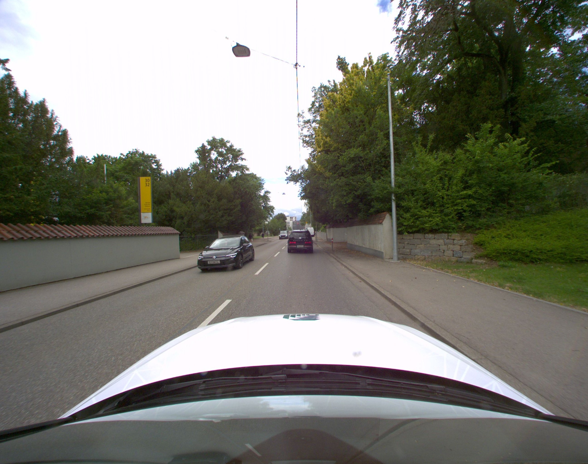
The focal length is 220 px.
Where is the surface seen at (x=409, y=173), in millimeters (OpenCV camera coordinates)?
(4935, -2498, 9762)

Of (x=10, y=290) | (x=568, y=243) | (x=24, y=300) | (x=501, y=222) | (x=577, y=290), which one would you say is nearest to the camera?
(x=577, y=290)

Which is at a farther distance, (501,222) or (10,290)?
(501,222)

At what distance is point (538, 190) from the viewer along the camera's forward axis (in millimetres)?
9383

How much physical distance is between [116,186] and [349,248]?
15.1m

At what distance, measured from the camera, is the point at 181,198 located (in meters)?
23.9

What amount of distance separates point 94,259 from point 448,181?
49.5 ft

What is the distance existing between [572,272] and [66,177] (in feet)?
54.7

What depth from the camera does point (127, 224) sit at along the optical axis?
12.0 metres

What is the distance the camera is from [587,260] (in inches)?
263

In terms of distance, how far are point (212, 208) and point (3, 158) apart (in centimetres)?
1609

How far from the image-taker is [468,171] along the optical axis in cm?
903

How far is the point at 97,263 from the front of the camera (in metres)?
9.07

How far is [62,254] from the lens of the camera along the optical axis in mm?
7747

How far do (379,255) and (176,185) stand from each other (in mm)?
22565

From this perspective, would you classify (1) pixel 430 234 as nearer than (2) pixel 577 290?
No

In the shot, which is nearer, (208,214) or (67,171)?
(67,171)

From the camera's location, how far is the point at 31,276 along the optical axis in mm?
6852

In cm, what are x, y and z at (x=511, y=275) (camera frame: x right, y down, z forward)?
(567, 118, 586)

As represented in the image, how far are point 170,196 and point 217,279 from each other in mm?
19323

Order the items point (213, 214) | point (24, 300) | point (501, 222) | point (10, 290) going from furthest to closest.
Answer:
point (213, 214), point (501, 222), point (10, 290), point (24, 300)

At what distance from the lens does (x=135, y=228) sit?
11788mm

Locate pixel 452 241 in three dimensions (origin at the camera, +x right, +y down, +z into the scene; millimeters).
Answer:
(5995, 407, 8538)
